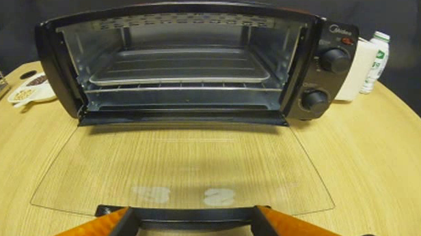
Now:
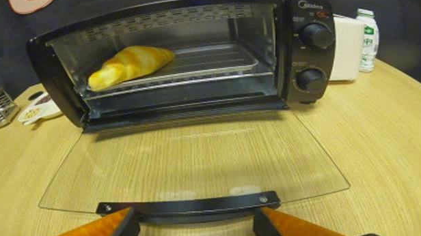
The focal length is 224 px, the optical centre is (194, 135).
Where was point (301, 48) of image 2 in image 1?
[316, 70]
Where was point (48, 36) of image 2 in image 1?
[60, 22]
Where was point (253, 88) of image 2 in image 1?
[258, 100]
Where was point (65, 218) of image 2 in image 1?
[54, 213]
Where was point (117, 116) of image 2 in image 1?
[116, 112]
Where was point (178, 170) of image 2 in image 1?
[174, 174]
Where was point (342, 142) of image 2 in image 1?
[331, 163]
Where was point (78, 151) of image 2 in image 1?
[72, 143]
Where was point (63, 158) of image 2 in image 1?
[54, 148]
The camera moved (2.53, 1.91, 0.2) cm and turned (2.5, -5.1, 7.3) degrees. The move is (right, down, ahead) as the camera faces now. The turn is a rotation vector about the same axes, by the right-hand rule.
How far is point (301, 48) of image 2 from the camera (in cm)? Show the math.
Match in image 1: (316, 70)
Lens distortion: too large to triangulate
Depth ≈ 21.5 cm
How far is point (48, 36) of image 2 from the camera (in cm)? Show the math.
Match in image 1: (60, 22)
Lens distortion: too large to triangulate
Depth ≈ 20.9 cm
